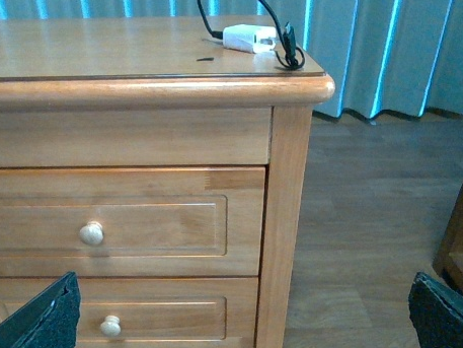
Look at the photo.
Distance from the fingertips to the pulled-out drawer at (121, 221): 35 cm.
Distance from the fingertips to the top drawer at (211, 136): 29 cm.
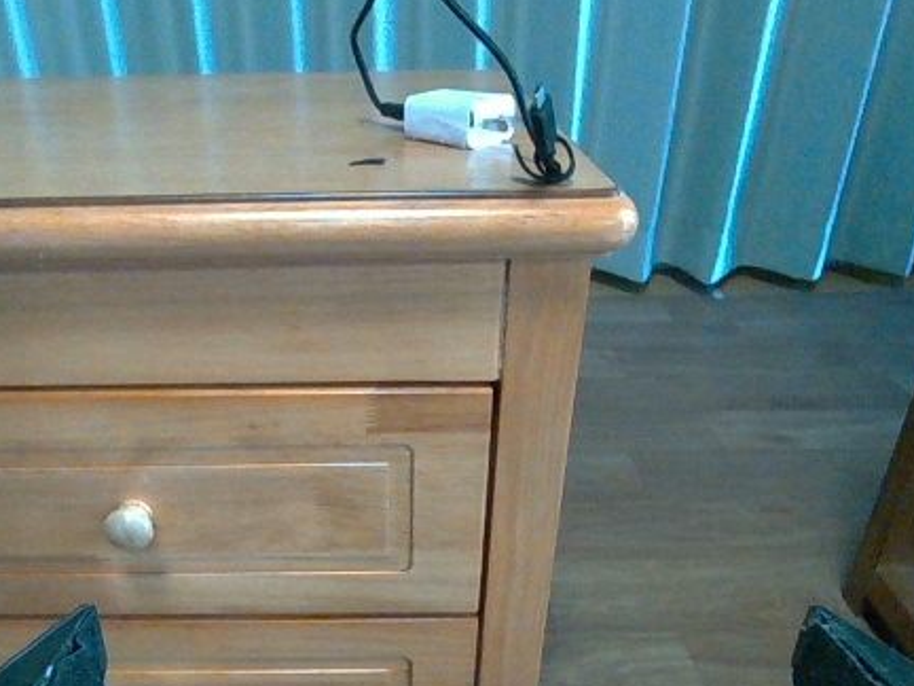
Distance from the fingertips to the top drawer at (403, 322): 29 cm.
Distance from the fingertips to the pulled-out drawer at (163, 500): 36 cm.
